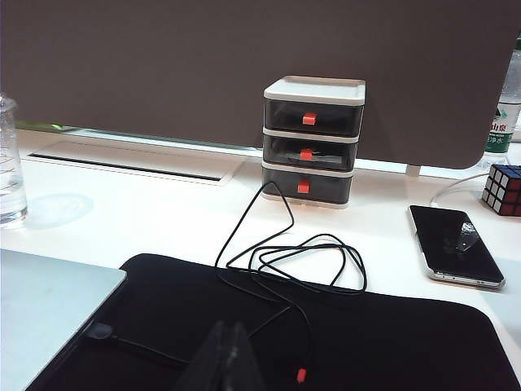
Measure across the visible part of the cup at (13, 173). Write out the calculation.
Actual span ≈ 15.4 cm
Edge pixels: (13, 101), (13, 226)
Apparent span = 226 − 101 = 125 px
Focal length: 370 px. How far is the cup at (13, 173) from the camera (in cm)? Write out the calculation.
Distance = focal length × actual span ÷ apparent span = 370 × 15.4 ÷ 125 = 45.6 cm
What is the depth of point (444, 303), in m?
0.347
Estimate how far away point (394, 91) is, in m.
0.597
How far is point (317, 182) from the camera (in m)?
0.518
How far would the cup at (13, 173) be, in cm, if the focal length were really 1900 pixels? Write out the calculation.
Distance = focal length × actual span ÷ apparent span = 1900 × 15.4 ÷ 125 = 234.1 cm
